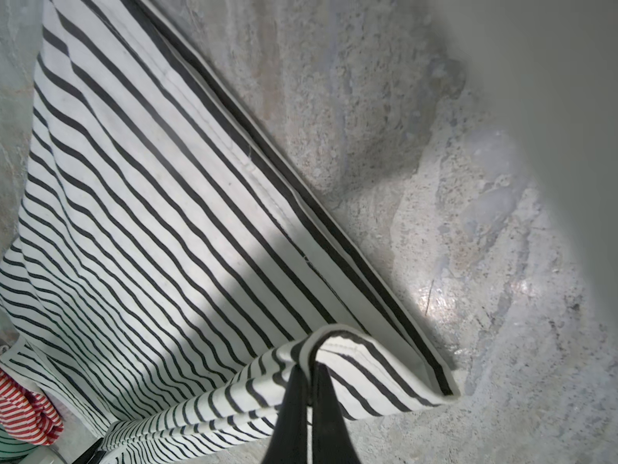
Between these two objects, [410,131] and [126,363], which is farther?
[126,363]

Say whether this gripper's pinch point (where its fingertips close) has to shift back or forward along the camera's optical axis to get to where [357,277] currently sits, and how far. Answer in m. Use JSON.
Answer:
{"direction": "forward", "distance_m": 0.047}

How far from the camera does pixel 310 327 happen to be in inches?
6.60

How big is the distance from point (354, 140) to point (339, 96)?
0.02 m

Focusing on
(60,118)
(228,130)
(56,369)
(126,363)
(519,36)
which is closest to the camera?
(519,36)

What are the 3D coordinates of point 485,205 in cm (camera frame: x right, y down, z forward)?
(7.4, -1.0, 11.0)

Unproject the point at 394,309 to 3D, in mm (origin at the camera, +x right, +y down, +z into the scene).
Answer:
(47, 39, 143)

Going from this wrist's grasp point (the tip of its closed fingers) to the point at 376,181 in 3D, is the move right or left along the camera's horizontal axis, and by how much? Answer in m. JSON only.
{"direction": "right", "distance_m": 0.033}

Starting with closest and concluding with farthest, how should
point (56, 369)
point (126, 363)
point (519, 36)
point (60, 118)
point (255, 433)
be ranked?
point (255, 433), point (519, 36), point (60, 118), point (126, 363), point (56, 369)

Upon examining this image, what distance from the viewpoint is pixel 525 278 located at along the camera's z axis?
115 mm

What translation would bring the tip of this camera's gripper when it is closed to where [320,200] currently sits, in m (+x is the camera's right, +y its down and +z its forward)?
(0.008, -0.064, 0.039)

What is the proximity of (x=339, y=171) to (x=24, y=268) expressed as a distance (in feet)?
1.19

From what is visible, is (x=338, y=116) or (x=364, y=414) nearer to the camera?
(x=338, y=116)

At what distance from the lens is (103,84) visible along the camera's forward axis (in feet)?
0.50

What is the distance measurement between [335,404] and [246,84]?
0.423ft

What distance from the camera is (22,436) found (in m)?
0.43

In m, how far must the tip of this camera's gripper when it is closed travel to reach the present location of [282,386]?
0.09

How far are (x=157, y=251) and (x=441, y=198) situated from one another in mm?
189

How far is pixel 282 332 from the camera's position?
0.18 m

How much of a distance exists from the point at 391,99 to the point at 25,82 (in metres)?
0.24

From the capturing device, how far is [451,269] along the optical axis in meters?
0.12

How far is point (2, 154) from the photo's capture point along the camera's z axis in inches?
8.58

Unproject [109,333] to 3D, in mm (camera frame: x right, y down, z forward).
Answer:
(-204, 97, 267)

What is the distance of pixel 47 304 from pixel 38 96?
228 millimetres

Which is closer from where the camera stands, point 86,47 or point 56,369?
point 86,47

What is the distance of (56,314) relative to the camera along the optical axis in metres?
0.30

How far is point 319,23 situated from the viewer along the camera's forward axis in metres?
0.11
